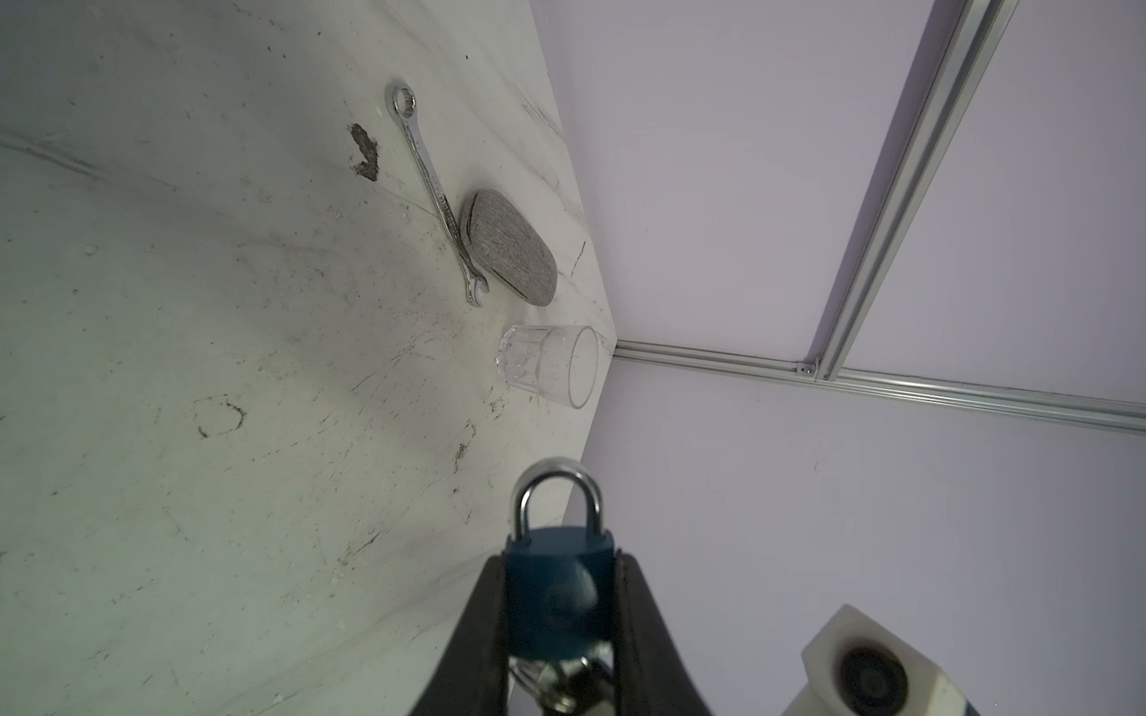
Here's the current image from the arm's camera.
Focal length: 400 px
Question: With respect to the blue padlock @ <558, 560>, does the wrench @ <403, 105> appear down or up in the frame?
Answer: up

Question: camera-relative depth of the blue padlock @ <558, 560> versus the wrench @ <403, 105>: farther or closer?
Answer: closer

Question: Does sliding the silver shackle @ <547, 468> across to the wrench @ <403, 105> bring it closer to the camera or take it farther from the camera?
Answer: farther

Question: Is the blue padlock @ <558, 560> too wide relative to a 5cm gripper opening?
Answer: no

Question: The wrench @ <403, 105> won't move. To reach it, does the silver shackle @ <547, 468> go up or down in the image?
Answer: up

